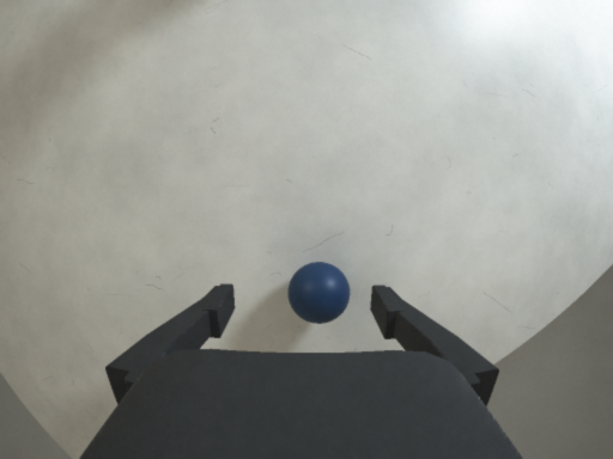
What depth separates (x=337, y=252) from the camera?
0.691 feet

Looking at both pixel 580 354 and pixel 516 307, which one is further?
pixel 580 354

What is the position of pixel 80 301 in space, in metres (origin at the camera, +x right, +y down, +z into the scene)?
(-0.193, 0.062, 0.211)

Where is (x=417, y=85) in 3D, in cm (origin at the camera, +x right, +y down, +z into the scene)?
(7.7, -10.1, 19.1)

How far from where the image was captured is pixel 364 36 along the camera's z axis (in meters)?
0.183

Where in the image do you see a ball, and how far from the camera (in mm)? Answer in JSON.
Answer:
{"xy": [319, 292], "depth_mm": 175}

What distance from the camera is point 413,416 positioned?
0.152ft

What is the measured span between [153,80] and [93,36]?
7.9 centimetres

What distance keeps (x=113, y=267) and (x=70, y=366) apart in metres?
0.138

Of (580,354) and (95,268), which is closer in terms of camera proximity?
(95,268)

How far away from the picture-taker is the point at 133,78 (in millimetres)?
181

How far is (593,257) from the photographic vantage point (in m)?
0.224

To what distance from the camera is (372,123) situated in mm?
195

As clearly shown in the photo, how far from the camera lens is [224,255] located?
208 mm

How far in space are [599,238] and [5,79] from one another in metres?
0.615

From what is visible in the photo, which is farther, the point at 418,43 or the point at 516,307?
the point at 516,307

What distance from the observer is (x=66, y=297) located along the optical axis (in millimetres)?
210

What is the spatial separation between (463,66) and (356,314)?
0.672 ft
